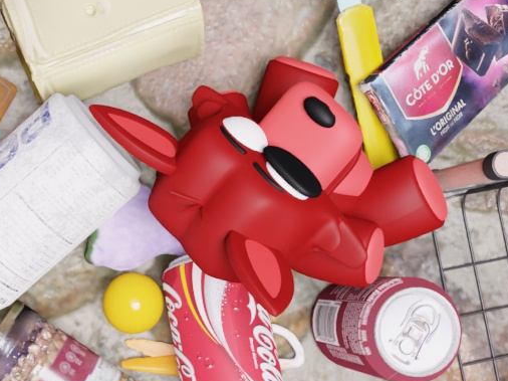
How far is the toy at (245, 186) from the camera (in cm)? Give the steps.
Edge pixels: (91, 107), (445, 217)
Physical span: about 21.9 cm
Span in the image = sqrt((445 - 91)^2 + (217 - 107)^2) = 371 px
Focal length: about 920 px
Distance = focal length * physical span / span in the image = 920 * 21.9 / 371 = 54.3 cm
